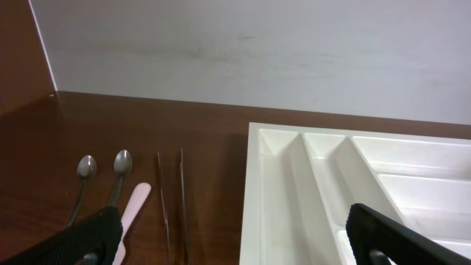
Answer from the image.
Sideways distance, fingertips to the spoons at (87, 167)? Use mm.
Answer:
227 millimeters to the left
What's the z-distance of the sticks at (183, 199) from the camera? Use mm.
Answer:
331 millimeters
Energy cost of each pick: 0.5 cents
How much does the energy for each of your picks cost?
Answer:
0.5 cents
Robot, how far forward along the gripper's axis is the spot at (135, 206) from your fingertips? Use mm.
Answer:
166 millimeters
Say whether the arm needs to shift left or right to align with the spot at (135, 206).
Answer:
Left
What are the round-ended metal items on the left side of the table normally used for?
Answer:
Eating or stirring food
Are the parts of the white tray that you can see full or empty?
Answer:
The parts of the tray in view look empty.
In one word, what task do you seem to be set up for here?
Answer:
Sorting
